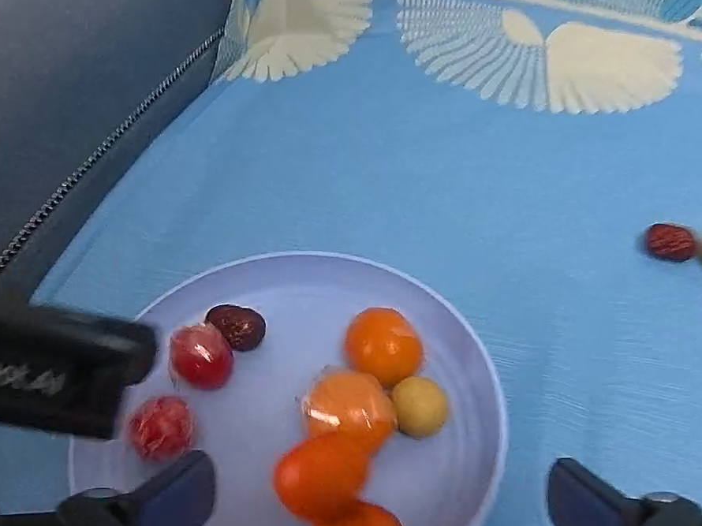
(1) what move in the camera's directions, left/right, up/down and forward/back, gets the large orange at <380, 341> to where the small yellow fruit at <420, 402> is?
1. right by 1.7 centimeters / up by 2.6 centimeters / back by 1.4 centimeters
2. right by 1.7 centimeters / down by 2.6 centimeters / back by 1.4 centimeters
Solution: 2
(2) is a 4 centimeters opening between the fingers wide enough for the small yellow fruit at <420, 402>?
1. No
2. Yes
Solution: 2
